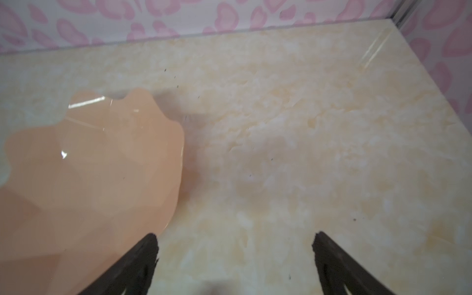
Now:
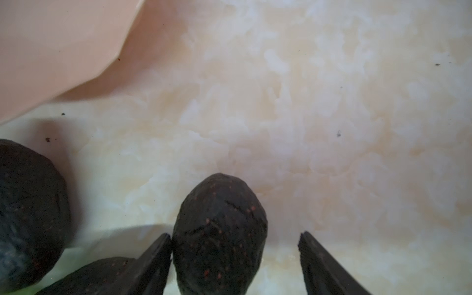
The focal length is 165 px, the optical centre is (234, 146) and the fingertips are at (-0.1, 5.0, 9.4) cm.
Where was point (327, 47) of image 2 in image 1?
[277, 208]
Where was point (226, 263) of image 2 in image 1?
out of view
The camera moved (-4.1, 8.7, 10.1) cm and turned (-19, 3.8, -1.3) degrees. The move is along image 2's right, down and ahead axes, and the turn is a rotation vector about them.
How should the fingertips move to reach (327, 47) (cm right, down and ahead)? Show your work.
Same point in image 1: (277, 208)
Lens distortion: small, but non-square pixels can throw off triangulation
Estimated depth ≈ 15.1 cm
Right of the camera ≈ 8.5 cm
Down from the camera ≈ -8.5 cm
Offset = (right, down, depth) - fingertips = (8.5, -8.5, 15.1) - (-0.1, 5.0, 9.4) = (8.6, -13.5, 5.7) cm
Between the fingers? no
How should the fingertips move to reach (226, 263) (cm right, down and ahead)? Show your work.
Same point in image 1: out of view, so can't triangulate
Estimated depth ≈ 7.6 cm
Right of the camera ≈ -0.4 cm
Down from the camera ≈ 5.1 cm
Offset = (right, down, depth) - fingertips = (-0.4, 5.1, 7.6) - (-0.1, 5.0, 9.4) = (-0.3, 0.1, -1.8) cm
Between the fingers? yes
